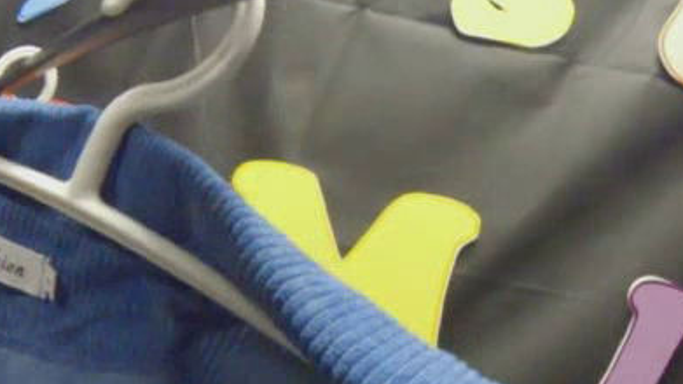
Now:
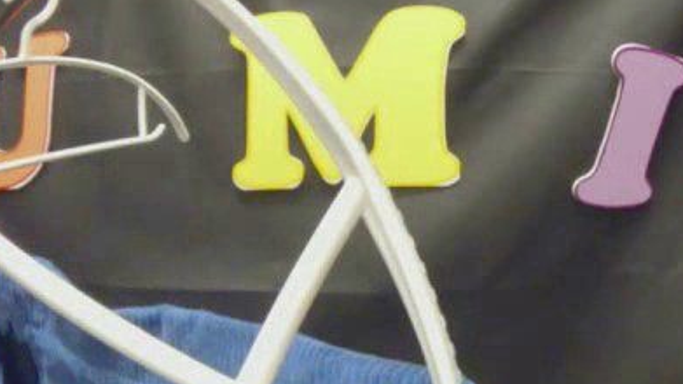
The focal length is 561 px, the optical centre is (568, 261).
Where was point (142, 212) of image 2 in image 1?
hidden
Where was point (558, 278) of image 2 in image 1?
out of view
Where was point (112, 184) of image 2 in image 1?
hidden
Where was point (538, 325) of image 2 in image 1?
out of view
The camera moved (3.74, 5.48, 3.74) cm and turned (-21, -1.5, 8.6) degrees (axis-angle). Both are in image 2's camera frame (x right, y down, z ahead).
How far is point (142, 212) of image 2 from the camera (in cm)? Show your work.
In image 1: hidden, so can't triangulate
Estimated depth ≈ 59.9 cm
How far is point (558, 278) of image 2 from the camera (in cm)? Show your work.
In image 1: out of view, so can't triangulate
Estimated depth ≈ 78.2 cm
